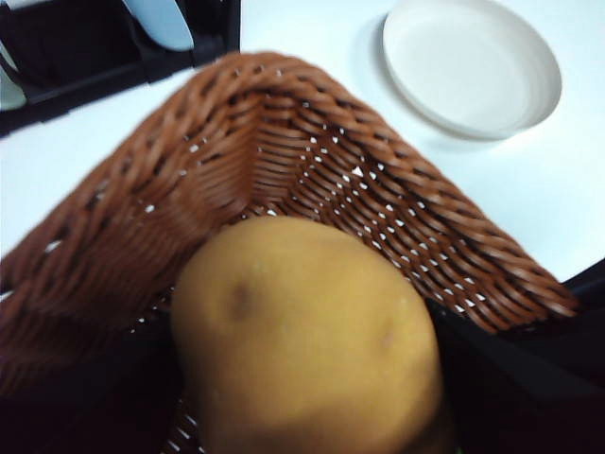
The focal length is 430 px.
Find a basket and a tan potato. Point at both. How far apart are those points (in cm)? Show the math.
Basket: at (261, 136), depth ≈ 20.5 cm
Tan potato: at (305, 340), depth ≈ 8.7 cm
Gap in the image plane ≈ 7.0 cm
Depth gap = 20.5 - 8.7 = 11.8 cm
Straight-line distance = √(gap in the image plane² + depth gap²) = √(7.0² + 11.8²) = 13.7 cm
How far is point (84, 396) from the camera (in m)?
0.08
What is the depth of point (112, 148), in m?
0.38
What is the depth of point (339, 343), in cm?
8.9
